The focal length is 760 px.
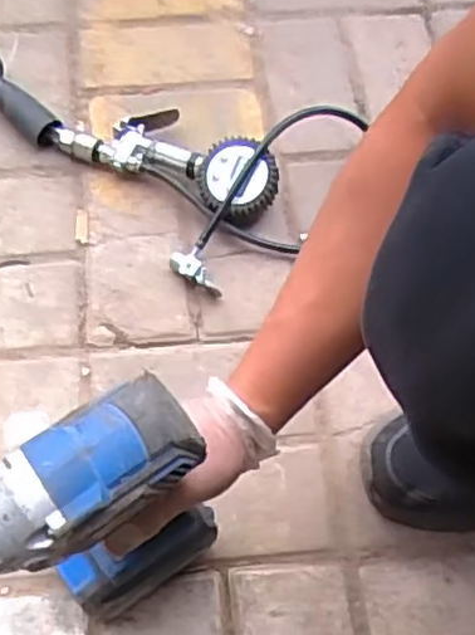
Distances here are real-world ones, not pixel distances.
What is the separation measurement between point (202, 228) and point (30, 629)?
1.242 feet

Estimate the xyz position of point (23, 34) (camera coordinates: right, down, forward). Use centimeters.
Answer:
(-22.4, -29.3, 80.8)

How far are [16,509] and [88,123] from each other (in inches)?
19.82

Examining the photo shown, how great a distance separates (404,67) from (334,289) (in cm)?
48.3

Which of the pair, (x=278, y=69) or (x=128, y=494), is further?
(x=278, y=69)

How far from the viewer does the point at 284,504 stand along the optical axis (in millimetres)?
601

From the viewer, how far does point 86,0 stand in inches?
32.40

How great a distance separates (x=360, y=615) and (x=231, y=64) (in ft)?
1.821

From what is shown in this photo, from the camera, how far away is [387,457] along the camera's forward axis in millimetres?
585

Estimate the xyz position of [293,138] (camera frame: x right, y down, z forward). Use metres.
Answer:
(0.054, -0.174, 0.766)

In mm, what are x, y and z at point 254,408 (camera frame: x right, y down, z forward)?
(10, 55, 454)

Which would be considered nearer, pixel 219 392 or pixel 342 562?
pixel 219 392

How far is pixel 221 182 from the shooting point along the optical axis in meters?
0.701

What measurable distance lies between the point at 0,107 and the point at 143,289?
0.791 feet

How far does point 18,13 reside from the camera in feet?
2.725

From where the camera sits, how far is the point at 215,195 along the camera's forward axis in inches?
27.56

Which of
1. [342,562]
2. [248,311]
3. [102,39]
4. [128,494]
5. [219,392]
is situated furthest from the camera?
[102,39]

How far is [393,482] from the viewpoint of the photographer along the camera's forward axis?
57.4 cm

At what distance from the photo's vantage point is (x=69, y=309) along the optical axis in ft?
2.212

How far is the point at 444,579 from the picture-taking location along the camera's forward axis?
58.5 cm

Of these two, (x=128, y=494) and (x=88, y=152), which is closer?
(x=128, y=494)

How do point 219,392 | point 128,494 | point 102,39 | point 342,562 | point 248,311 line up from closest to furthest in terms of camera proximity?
point 128,494 → point 219,392 → point 342,562 → point 248,311 → point 102,39

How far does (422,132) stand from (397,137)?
1.4cm
